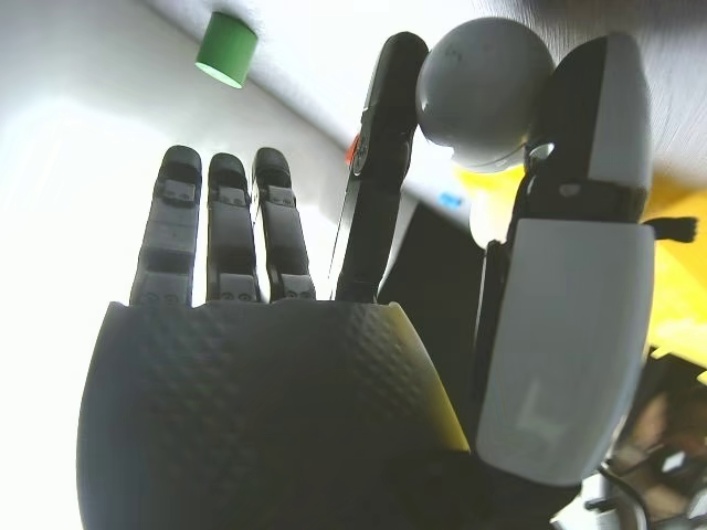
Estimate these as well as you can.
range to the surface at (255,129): 389 mm.
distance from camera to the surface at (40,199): 281 mm.
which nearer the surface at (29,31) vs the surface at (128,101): The surface at (29,31).
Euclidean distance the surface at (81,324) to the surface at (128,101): 211 mm.
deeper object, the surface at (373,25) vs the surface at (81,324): The surface at (81,324).
